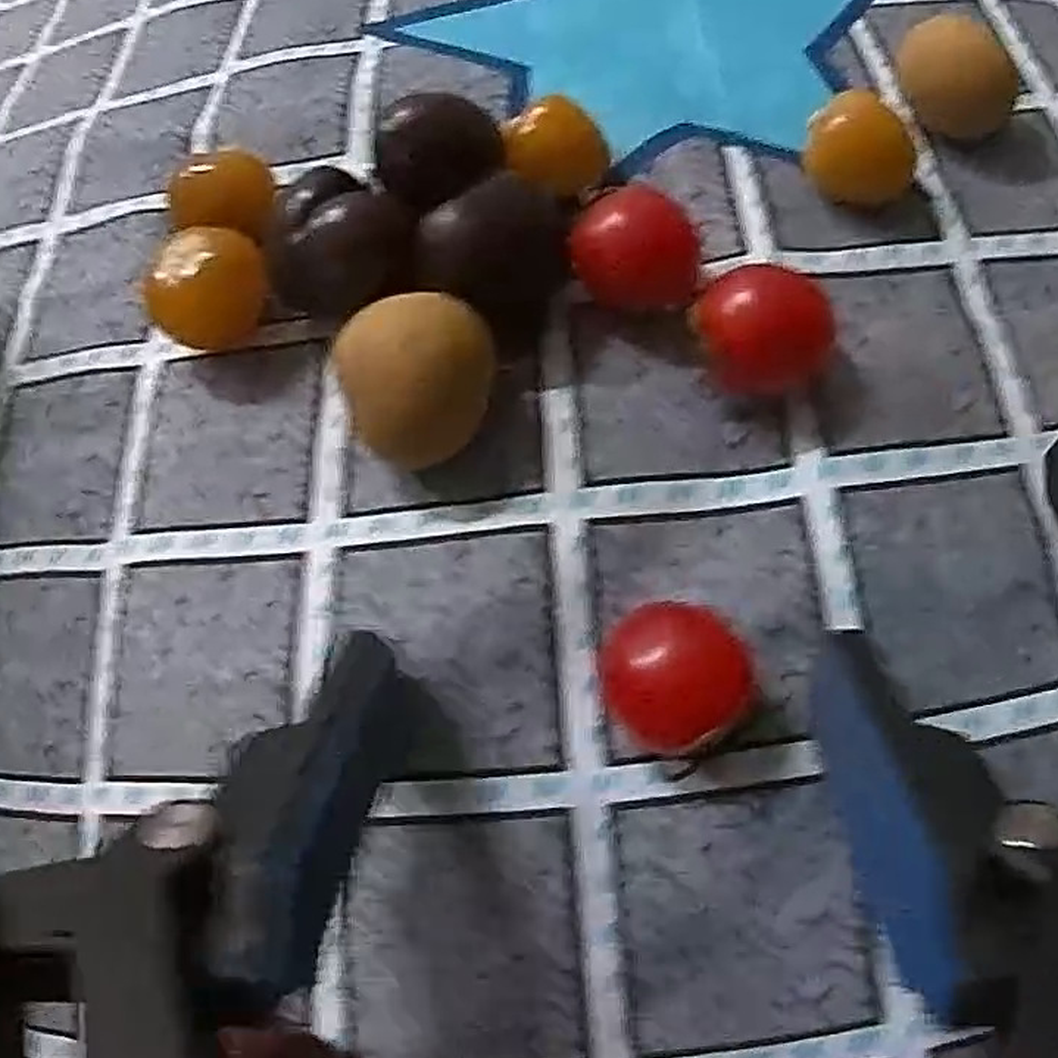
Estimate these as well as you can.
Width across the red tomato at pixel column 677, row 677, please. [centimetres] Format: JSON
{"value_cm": 2.0}
